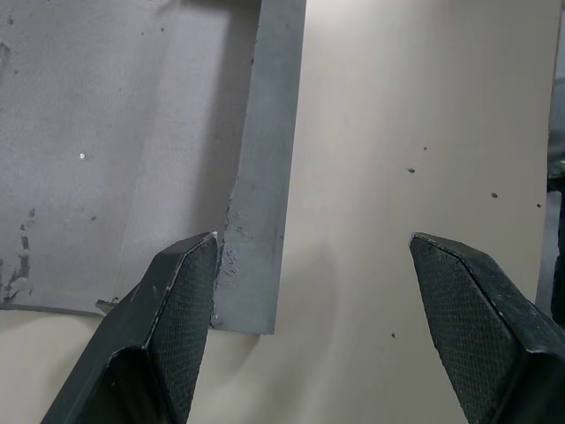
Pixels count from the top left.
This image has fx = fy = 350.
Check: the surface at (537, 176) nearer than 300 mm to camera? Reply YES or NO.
YES.
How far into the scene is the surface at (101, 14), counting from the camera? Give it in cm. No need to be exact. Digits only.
16
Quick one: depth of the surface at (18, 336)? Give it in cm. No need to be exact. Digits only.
12
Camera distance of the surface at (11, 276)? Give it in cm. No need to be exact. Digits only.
12
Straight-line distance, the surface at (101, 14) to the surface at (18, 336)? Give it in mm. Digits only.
140
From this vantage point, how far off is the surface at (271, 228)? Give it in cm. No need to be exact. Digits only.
12
